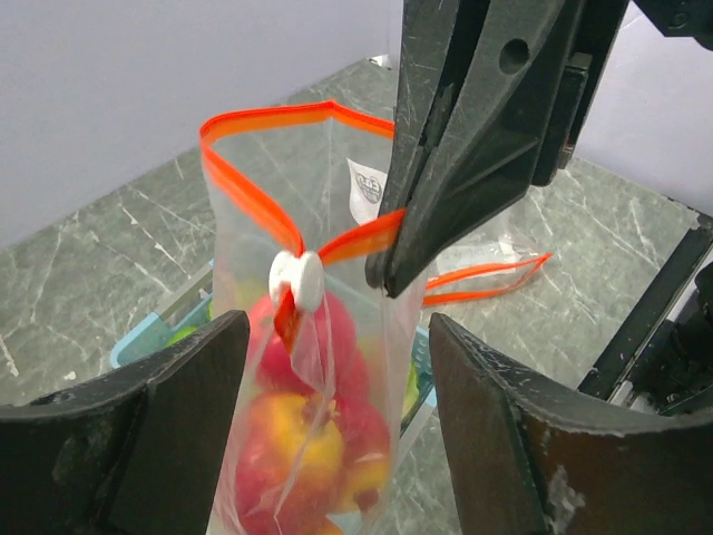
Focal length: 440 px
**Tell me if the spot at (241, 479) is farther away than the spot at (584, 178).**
nope

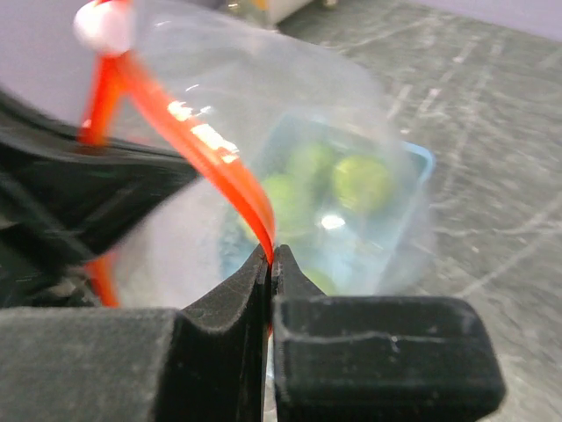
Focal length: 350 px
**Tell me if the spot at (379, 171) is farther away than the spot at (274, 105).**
nope

